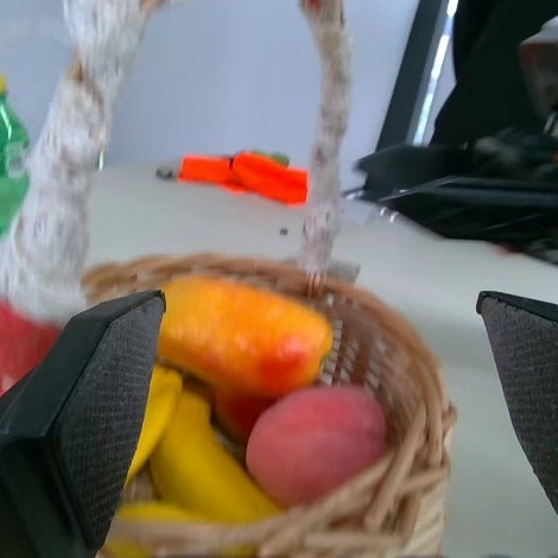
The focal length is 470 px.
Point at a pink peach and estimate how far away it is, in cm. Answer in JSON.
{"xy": [317, 442], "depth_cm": 19.7}
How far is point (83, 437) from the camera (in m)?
0.064
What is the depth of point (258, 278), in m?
0.280
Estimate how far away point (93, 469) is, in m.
0.066
